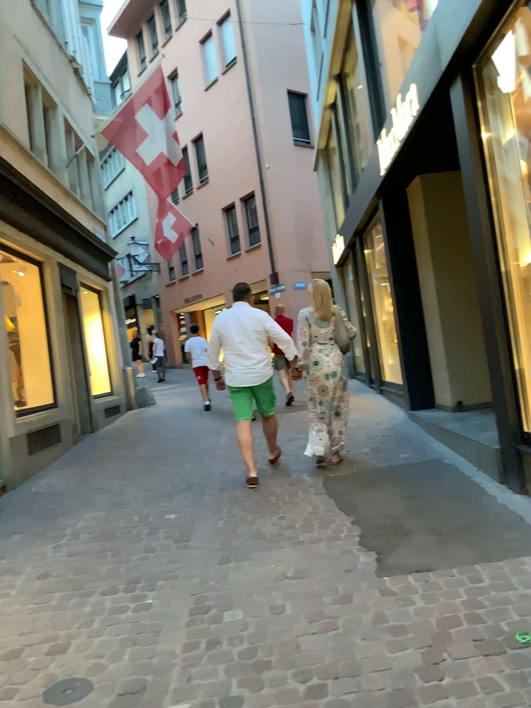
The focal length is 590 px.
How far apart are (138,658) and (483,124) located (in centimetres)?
373

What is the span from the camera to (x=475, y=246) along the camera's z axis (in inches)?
153

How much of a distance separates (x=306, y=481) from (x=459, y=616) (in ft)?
8.10

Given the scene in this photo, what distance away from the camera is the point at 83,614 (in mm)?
2984

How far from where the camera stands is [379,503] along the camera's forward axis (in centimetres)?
407

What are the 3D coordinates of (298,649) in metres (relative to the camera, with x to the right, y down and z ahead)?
(0.14, 1.25, 2.42)

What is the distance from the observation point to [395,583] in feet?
9.35

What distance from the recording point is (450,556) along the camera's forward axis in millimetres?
3066

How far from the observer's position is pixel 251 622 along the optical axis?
8.85 feet

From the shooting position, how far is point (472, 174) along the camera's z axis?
3.95m

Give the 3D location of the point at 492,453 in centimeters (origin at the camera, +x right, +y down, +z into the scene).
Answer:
(161, 76, 415)

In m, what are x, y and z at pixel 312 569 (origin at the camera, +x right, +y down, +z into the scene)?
(0.26, 1.20, 3.16)

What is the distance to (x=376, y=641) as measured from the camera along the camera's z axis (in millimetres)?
2393

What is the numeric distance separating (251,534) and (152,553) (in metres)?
0.65

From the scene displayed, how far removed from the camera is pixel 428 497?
4023mm
